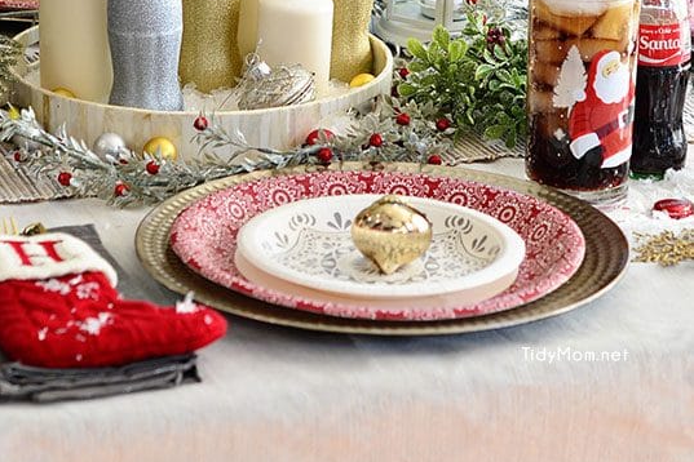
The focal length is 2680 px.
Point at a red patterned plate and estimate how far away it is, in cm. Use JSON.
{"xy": [259, 195], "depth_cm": 192.5}
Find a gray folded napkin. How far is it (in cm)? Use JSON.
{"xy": [38, 377], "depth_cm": 167.9}
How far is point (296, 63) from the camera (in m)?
2.08
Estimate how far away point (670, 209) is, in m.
1.96
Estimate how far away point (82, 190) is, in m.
1.97
